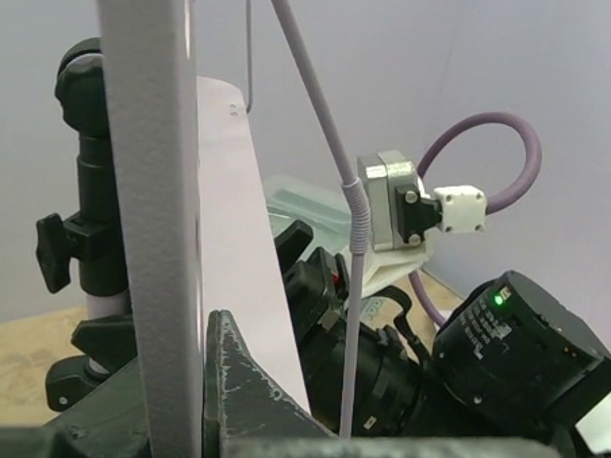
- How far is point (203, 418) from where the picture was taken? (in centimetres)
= 7.8
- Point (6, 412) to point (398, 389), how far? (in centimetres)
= 54.8
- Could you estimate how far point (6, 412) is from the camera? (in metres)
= 0.646
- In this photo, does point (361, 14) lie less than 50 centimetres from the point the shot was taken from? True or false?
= False
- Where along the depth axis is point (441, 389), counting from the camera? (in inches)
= 11.7
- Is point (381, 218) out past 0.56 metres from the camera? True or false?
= False
